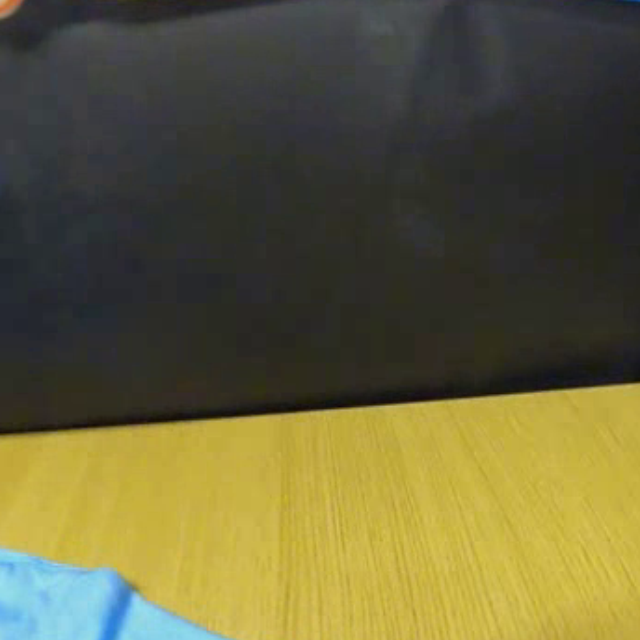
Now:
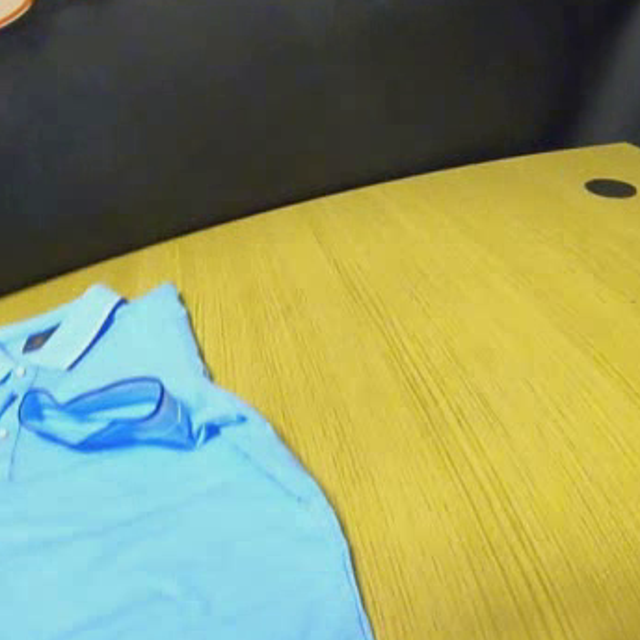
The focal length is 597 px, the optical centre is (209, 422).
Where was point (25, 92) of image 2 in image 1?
out of view
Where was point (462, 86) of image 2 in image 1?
[582, 255]
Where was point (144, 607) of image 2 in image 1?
out of view
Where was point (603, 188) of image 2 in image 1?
out of view
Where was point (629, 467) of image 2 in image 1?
out of view
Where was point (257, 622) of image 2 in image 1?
out of view
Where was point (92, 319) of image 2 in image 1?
out of view
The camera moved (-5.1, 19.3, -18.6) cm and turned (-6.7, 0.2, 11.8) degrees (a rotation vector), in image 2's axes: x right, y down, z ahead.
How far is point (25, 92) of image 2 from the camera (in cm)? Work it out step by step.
Same point in image 1: out of view, so can't triangulate
Depth ≈ 48.6 cm
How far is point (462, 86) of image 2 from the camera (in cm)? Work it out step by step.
Same point in image 1: (582, 255)
Lens distortion: too large to triangulate
Depth ≈ 51.6 cm
